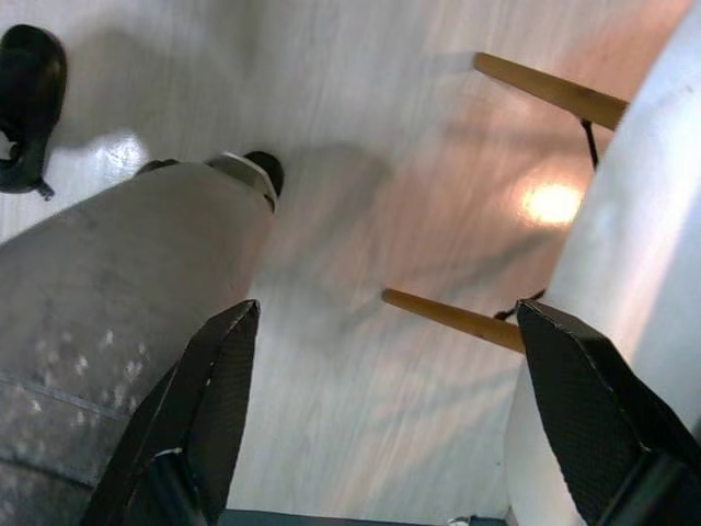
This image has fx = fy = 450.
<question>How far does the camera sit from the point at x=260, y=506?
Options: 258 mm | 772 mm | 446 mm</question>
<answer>772 mm</answer>
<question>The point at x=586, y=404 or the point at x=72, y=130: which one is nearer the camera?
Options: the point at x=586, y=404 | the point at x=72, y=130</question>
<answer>the point at x=586, y=404</answer>
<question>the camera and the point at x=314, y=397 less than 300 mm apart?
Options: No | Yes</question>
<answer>No</answer>
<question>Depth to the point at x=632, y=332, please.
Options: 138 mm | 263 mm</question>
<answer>263 mm</answer>
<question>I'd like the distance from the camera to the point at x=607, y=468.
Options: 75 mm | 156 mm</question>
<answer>75 mm</answer>
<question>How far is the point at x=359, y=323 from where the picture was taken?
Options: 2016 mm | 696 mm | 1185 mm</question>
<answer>696 mm</answer>
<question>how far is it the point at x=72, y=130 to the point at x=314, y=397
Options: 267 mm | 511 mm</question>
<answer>511 mm</answer>
